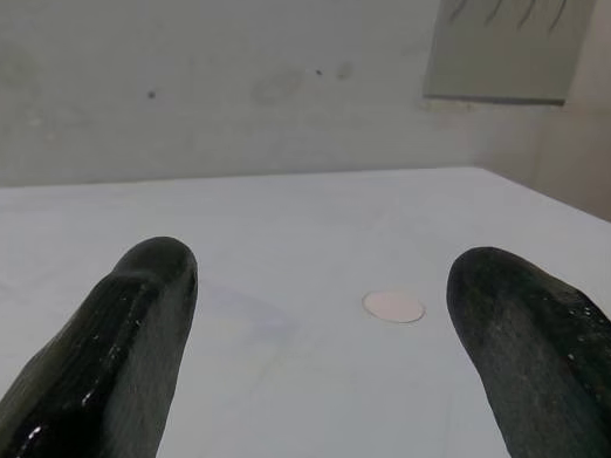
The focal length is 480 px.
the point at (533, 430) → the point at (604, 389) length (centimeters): 1.9
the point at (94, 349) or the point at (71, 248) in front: point at (94, 349)
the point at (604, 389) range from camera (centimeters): 6.2
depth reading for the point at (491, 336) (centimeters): 8.9
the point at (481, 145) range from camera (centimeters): 87.9
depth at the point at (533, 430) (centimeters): 7.6
